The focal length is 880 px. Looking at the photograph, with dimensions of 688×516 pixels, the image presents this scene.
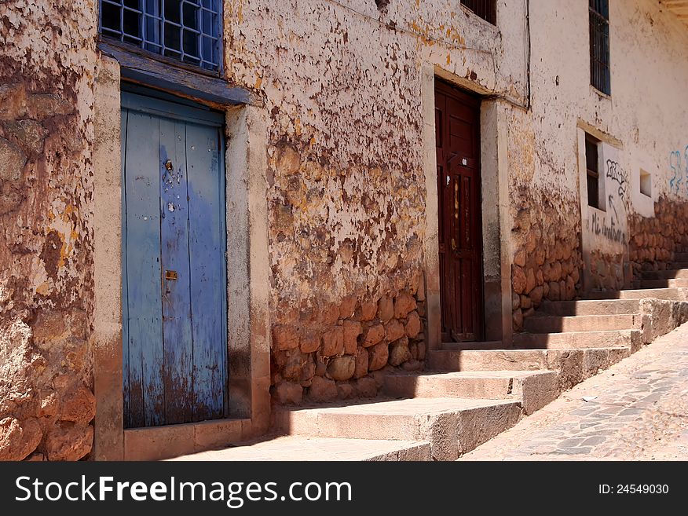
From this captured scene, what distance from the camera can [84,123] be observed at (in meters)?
4.70

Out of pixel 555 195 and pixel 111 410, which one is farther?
pixel 555 195

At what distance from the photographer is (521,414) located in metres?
6.27

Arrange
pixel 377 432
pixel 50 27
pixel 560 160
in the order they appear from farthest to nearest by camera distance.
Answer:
pixel 560 160, pixel 377 432, pixel 50 27

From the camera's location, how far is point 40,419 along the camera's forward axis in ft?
14.2

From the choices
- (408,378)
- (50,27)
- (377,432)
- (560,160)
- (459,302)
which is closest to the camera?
(50,27)

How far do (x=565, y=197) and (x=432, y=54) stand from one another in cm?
310

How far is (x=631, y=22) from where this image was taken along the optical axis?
12.3 metres

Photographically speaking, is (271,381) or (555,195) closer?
(271,381)

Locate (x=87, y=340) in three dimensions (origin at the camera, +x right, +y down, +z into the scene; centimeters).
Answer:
(-135, 44, 462)

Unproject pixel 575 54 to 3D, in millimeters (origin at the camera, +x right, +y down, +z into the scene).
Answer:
(2776, -2441, 10508)

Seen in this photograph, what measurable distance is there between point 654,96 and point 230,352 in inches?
375

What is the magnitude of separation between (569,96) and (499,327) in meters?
3.32

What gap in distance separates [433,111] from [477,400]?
109 inches

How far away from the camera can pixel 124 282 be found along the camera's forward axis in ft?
17.0

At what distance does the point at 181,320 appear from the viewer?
554cm

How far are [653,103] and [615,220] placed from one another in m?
2.59

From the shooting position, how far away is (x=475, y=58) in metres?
8.45

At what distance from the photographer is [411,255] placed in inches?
289

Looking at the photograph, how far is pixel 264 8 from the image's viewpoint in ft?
19.6

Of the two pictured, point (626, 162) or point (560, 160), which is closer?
point (560, 160)

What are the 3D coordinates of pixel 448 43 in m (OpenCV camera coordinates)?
(0.95, -1.96, 8.02)

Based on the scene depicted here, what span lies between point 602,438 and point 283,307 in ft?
7.35
